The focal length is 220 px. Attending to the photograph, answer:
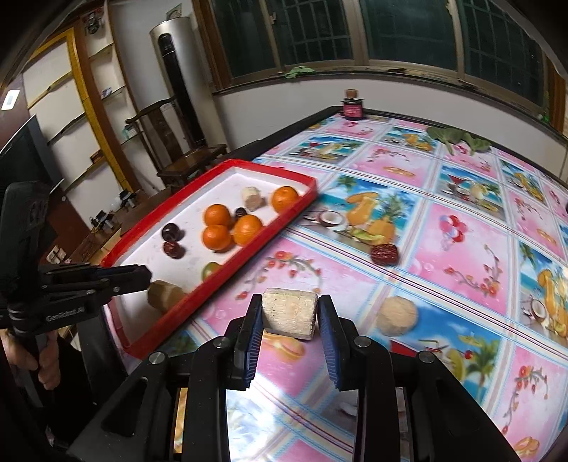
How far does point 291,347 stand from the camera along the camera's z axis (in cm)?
16.3

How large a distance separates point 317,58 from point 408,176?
1464mm

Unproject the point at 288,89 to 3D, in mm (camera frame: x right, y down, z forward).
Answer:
(-8, -1109, 1272)

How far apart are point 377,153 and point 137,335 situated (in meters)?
0.462

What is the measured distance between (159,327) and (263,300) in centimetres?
12.4

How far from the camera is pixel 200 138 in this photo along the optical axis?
5.176 ft

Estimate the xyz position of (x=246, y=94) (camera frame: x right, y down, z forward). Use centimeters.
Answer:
(-36.3, -124.5, 147.9)

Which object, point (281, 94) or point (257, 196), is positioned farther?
point (281, 94)

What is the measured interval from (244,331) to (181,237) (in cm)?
24.5

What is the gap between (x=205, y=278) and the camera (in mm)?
200

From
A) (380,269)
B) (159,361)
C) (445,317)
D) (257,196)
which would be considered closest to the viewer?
(159,361)

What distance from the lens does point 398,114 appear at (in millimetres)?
520

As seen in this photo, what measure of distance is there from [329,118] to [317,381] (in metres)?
0.631

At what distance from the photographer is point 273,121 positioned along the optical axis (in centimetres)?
154.1

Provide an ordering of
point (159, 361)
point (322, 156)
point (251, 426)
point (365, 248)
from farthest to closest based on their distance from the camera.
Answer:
point (322, 156)
point (365, 248)
point (251, 426)
point (159, 361)

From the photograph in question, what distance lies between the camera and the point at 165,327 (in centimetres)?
16.7

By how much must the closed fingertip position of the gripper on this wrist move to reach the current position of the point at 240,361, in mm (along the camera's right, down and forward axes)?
(-19, 7, -57)

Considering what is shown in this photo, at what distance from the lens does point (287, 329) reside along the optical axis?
10.8 centimetres

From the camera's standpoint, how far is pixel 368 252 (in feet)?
0.701

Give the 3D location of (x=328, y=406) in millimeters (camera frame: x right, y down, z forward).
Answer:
(28, 116, 124)

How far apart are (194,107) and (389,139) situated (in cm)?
173.1

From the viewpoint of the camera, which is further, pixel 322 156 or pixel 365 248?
pixel 322 156

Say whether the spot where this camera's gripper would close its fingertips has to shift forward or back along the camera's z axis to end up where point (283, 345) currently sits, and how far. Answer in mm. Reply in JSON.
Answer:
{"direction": "forward", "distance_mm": 36}

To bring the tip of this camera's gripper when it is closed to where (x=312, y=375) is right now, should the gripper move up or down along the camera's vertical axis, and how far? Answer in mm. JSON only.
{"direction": "down", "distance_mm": 62}

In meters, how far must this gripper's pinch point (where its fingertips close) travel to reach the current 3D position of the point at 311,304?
0.023

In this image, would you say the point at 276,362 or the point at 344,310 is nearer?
the point at 276,362

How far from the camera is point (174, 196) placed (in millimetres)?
323
